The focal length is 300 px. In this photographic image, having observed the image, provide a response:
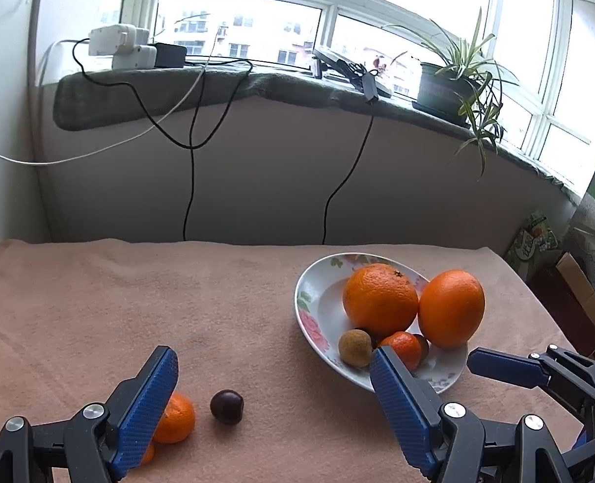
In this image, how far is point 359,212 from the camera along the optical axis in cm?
55.1

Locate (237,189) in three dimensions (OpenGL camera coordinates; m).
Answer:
(-0.093, 0.083, -0.463)

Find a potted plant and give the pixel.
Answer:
[456,80]

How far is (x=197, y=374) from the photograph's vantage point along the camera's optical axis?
21.0 cm

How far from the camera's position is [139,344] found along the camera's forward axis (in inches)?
8.52

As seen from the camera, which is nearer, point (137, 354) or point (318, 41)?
point (137, 354)

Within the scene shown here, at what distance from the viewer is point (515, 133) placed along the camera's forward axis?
1.552 m

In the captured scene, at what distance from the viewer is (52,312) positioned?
211 millimetres

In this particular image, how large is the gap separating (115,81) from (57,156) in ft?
0.498

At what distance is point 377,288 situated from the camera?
0.252 meters

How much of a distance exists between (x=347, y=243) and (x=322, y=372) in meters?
0.374

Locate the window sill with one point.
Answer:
(230, 85)

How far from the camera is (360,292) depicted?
0.846 feet

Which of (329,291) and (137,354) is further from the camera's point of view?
(329,291)

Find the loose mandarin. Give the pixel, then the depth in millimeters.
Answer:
(176, 416), 155 millimeters

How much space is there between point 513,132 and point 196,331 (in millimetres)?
2176

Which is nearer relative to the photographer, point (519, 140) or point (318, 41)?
point (318, 41)

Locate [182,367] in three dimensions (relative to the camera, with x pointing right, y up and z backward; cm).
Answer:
(-9.0, -9.9, -21.1)

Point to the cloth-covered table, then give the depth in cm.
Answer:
[83, 296], 23.7 cm

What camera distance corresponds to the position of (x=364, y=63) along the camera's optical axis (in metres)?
1.119

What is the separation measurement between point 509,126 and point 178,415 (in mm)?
2172
